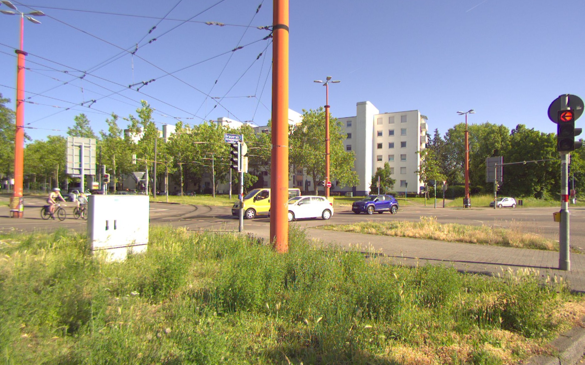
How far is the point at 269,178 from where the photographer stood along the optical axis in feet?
25.1

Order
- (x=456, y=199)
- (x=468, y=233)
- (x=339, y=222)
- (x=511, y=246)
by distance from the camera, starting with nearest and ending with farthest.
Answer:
(x=511, y=246) → (x=468, y=233) → (x=339, y=222) → (x=456, y=199)

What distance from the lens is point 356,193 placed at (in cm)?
7079

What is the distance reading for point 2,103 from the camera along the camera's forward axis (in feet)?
190

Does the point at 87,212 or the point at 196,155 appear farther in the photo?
the point at 196,155

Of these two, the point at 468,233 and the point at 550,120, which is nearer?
the point at 550,120

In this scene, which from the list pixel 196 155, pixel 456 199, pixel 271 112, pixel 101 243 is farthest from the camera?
pixel 196 155

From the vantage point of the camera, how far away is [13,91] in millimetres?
20153

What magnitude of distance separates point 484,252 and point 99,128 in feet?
185

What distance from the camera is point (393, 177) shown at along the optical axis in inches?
2331

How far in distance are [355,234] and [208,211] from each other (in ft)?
55.3

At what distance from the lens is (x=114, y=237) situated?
22.2 ft

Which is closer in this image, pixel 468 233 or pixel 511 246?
pixel 511 246

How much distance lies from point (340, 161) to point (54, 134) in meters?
57.4

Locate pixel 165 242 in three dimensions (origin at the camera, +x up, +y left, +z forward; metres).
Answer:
(-1.39, 3.05, 7.68)

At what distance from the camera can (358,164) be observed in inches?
2793

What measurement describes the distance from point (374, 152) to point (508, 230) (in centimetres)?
6513

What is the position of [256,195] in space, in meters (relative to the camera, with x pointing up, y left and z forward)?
(-0.82, 2.33, 20.89)

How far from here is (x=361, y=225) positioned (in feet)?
44.2

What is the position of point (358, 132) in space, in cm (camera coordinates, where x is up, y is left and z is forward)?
(1077, -1490, 7107)

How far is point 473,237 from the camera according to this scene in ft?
33.5

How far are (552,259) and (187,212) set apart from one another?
22183 mm

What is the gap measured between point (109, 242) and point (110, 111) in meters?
52.4
